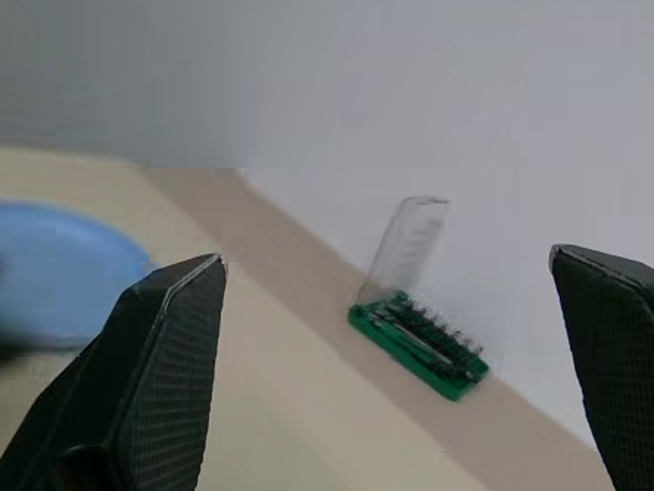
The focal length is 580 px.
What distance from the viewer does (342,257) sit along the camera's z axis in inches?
31.75

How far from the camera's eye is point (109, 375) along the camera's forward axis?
2.55 inches

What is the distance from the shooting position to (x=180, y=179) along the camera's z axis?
2.657 ft

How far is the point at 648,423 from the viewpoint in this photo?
0.071 meters

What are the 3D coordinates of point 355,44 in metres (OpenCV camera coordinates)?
(0.038, -0.268, 0.774)

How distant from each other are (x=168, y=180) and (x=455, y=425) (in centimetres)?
48.5

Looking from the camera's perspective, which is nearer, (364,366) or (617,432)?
(617,432)

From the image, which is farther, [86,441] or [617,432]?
[617,432]

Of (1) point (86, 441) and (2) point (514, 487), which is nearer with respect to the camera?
(1) point (86, 441)

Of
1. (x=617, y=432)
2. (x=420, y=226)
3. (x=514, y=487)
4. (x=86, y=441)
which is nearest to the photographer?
(x=86, y=441)

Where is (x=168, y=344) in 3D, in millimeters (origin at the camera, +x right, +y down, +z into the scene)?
(-20, 12, 72)

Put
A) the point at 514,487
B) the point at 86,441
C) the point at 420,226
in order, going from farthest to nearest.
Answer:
the point at 420,226, the point at 514,487, the point at 86,441

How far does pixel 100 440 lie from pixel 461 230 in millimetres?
670

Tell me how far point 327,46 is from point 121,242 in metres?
0.420

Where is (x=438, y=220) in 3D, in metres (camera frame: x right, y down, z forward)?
(0.134, -0.030, 0.700)

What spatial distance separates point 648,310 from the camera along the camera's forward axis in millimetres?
72

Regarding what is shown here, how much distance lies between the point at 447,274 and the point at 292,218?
0.252 meters

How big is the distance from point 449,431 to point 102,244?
14.35 inches

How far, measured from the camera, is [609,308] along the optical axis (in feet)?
0.266

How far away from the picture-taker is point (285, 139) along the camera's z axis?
84.6cm

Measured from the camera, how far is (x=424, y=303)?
735mm

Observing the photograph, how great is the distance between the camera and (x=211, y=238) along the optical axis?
0.689 m

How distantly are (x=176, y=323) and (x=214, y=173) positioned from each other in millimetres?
829
